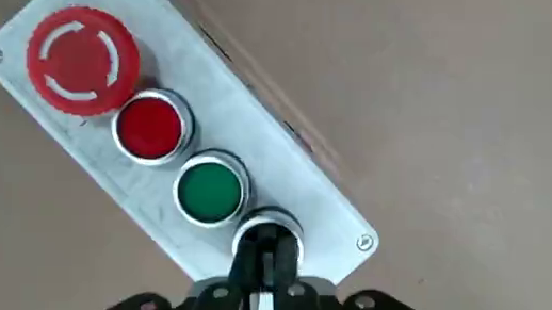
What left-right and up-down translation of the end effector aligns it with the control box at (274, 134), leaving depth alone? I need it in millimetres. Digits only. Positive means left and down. [0, -43]
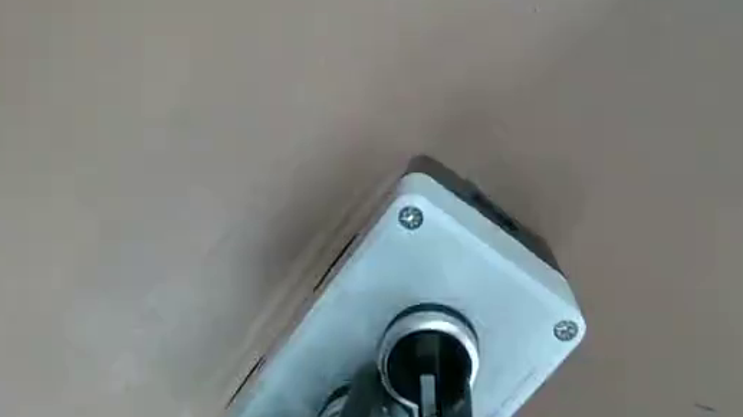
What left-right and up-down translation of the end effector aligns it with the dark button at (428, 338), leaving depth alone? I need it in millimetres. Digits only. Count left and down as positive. [-4, -15]
